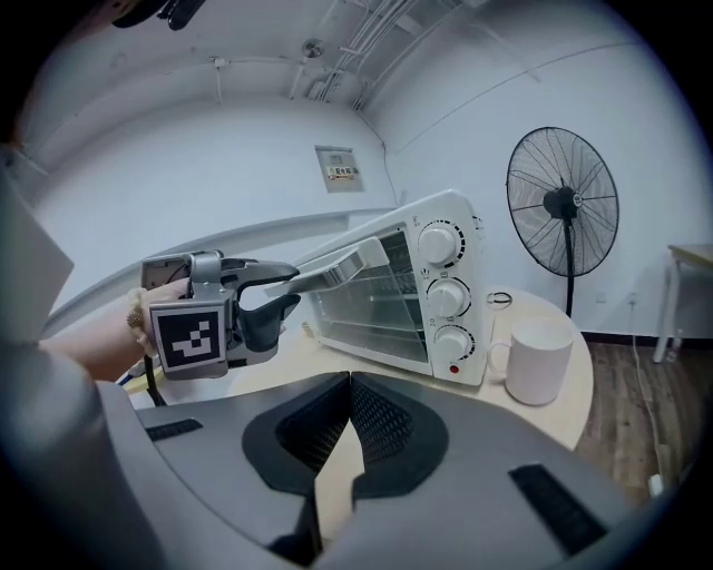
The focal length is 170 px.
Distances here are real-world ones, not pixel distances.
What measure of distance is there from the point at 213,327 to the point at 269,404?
8.4 cm

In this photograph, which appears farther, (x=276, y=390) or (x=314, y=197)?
(x=314, y=197)

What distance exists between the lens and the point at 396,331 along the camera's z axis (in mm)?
266

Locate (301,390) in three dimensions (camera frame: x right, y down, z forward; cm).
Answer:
(-2.8, 5.3, 7.8)

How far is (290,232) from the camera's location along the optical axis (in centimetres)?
129.1

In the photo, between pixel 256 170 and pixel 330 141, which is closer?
pixel 256 170

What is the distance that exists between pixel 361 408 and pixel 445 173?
1762 mm

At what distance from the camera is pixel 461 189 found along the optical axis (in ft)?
3.81

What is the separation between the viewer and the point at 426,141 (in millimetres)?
1224

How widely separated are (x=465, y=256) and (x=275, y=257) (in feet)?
4.36

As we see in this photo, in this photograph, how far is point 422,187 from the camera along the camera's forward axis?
143.6cm

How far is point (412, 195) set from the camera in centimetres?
155.4

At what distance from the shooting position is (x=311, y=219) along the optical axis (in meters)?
1.35

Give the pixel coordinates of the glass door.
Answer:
(373, 293)

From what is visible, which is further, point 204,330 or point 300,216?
point 300,216

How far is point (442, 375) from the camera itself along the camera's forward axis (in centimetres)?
21.3

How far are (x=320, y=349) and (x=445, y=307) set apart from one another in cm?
38.7

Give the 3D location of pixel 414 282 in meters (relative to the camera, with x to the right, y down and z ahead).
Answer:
(0.077, -0.008, 0.211)
